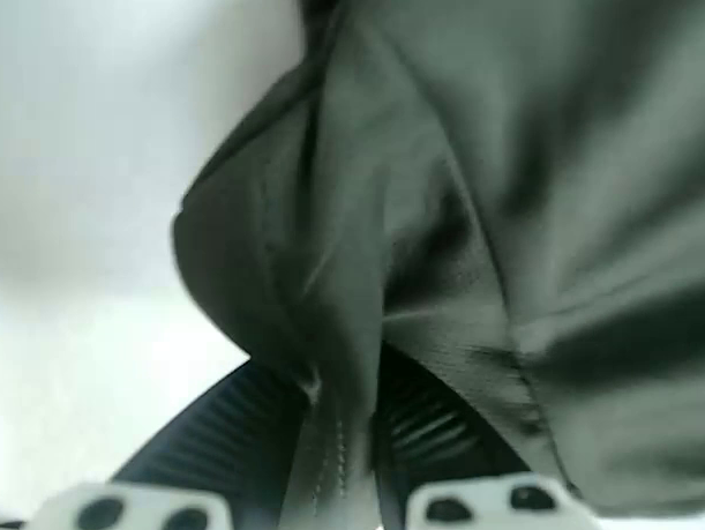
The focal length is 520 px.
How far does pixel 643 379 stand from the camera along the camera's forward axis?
5.22 inches

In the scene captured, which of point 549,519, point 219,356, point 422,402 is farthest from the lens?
point 219,356

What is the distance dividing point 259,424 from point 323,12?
0.263 ft

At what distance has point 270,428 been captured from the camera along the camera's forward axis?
0.315 feet

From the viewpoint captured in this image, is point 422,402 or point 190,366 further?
point 190,366

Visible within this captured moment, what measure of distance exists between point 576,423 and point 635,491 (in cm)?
3.0

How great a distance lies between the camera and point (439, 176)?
11.8 centimetres

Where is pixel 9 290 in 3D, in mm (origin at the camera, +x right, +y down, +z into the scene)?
(-82, 6, 127)

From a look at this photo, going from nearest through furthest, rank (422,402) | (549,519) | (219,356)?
(549,519) → (422,402) → (219,356)

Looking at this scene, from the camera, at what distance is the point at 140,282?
126 mm

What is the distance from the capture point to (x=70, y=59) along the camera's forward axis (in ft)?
0.35

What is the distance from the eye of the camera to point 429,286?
0.418 feet

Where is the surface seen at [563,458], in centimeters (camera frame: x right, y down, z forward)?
(5.9, 5.4, 14.4)

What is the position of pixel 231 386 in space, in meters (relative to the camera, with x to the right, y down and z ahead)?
(-0.024, 0.024, 0.106)

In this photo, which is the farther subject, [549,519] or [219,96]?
[219,96]

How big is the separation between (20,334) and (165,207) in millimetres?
52

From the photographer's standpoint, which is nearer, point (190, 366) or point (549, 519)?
point (549, 519)

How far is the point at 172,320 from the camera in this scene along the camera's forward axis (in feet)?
0.43

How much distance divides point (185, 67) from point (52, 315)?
0.07 m

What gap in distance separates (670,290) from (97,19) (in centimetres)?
14.1

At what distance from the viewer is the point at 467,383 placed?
0.452ft

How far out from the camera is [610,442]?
14.1cm

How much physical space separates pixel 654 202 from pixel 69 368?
14.8cm
